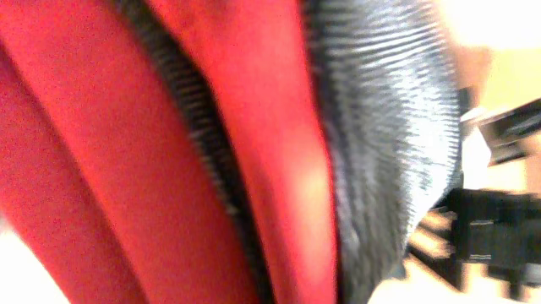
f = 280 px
[INFO] farther from camera (the spot at pixel 288,259 vs the spot at pixel 527,59): the spot at pixel 527,59
[INFO] the spot at pixel 434,270 / the spot at pixel 505,62 distance: 841 millimetres
[INFO] depth reading for the spot at pixel 222,248: 62 millimetres
[INFO] the spot at pixel 527,59 to the spot at pixel 523,45 straight line: 44 millimetres
[INFO] dist the spot at pixel 222,248 to the spot at pixel 338,285: 27 millimetres
[INFO] the spot at pixel 434,270 camera depth: 202 millimetres
